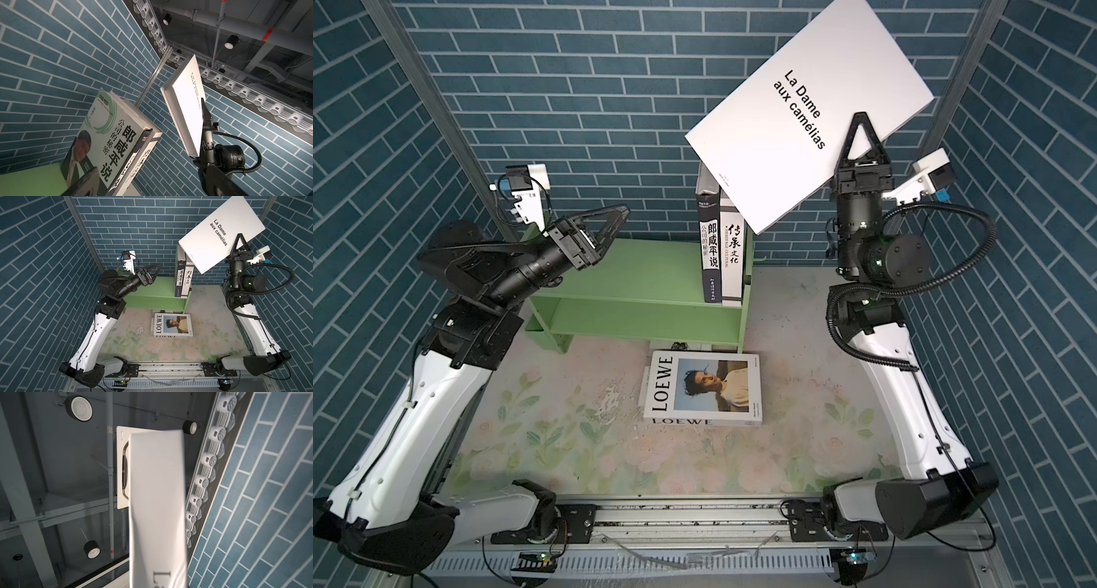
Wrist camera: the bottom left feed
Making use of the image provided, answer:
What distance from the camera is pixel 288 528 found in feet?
1.184

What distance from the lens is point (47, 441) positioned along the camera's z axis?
1751mm

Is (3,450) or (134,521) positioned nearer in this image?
(134,521)

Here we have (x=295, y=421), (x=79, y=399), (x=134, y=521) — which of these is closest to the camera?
(x=134, y=521)

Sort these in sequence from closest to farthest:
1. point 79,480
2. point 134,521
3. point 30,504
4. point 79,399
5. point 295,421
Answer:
point 134,521, point 295,421, point 79,399, point 30,504, point 79,480

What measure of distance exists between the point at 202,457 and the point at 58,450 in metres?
2.014

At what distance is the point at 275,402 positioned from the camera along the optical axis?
35.8cm

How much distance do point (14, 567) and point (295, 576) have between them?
310.4 cm

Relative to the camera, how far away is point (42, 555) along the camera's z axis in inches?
64.17

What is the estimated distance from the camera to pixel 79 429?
192.4 cm

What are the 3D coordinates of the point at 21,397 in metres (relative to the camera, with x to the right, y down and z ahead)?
(-1.403, -0.889, 1.513)

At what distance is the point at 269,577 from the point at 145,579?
0.543 meters

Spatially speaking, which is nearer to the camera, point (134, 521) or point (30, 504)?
point (134, 521)

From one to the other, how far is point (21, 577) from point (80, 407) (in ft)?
8.571

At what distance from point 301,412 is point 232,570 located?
0.478m

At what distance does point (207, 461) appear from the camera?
0.501m

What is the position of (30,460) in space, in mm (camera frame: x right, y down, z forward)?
(-1539, -326, 1707)

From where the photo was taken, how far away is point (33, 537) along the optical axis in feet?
4.922

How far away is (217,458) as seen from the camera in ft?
1.558

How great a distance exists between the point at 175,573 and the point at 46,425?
2227 mm

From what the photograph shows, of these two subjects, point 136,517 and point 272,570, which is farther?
point 272,570

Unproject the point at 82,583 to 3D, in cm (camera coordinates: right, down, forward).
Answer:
(-101.4, 119.6, 178.4)

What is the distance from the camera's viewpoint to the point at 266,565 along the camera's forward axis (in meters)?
0.409
